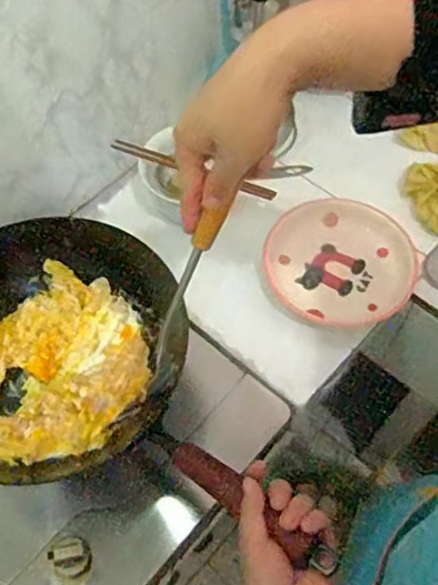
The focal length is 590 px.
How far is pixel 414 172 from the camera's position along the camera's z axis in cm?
87.3

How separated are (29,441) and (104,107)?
0.462 meters

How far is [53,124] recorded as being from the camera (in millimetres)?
771

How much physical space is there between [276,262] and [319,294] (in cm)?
7.7

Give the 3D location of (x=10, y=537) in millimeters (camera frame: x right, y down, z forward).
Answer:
(-347, 407, 945)

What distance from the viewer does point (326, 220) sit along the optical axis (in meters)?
0.873

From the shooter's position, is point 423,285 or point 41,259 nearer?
point 41,259

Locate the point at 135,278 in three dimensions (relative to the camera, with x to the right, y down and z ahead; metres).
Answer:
(-0.103, -0.017, 0.723)

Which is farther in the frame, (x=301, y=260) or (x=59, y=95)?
(x=301, y=260)

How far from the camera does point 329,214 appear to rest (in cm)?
87.3

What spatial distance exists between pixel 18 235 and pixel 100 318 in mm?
151

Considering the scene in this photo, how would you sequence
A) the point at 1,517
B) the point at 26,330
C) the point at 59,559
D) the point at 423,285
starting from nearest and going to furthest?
the point at 59,559 → the point at 26,330 → the point at 423,285 → the point at 1,517

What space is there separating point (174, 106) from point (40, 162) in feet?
0.799

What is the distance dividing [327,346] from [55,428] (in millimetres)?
378

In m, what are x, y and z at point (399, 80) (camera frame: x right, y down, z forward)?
(0.113, -0.133, 0.379)

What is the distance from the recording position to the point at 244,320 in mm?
817

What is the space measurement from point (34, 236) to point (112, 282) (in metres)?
0.115

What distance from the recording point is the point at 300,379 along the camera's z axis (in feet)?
2.543

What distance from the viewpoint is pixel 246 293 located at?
839mm

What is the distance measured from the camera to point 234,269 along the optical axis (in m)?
0.852

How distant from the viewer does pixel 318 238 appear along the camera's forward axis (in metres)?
0.862

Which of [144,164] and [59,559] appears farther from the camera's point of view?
[144,164]

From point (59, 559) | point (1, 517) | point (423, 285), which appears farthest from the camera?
point (1, 517)
